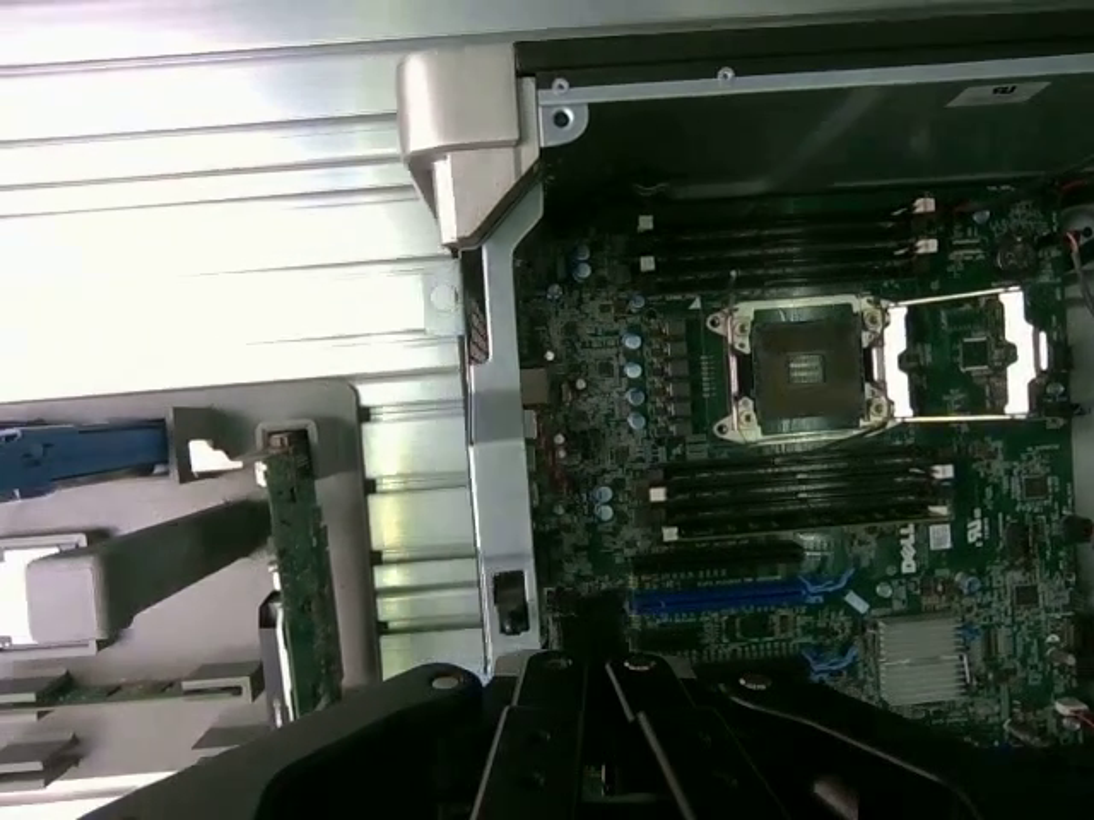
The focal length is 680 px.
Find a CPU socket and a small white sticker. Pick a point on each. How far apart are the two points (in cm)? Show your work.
CPU socket: at (804, 354), depth ≈ 35.0 cm
Small white sticker: at (941, 538), depth ≈ 35.6 cm
Gap in the image plane ≈ 12.4 cm
Depth gap = 35.6 - 35.0 = 0.6 cm
Straight-line distance = sqrt(gap in the image plane^2 + depth gap^2) = sqrt(12.4^2 + 0.6^2) = 12.4 cm
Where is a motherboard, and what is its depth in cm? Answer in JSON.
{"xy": [799, 409], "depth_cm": 35.1}
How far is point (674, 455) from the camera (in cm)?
35.2
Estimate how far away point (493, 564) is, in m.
0.203
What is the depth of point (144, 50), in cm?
36.0
